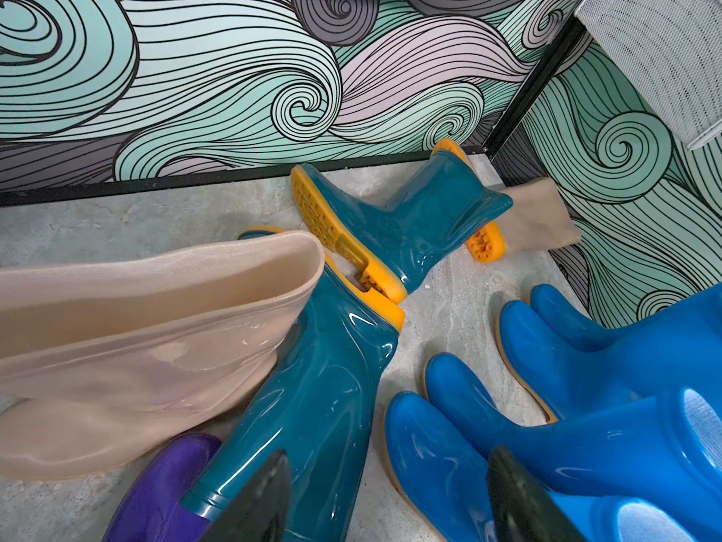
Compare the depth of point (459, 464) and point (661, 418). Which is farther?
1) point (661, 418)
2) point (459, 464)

2

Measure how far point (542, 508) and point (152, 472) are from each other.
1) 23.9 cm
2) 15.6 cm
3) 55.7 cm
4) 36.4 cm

4

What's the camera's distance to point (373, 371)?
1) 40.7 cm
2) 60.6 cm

1

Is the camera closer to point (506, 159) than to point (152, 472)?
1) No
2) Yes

1

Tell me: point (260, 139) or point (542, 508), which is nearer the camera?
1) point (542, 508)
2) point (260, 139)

1

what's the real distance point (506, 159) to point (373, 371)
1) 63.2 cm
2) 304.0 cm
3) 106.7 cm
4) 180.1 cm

1

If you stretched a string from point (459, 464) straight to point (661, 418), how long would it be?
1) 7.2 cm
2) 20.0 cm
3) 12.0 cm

2

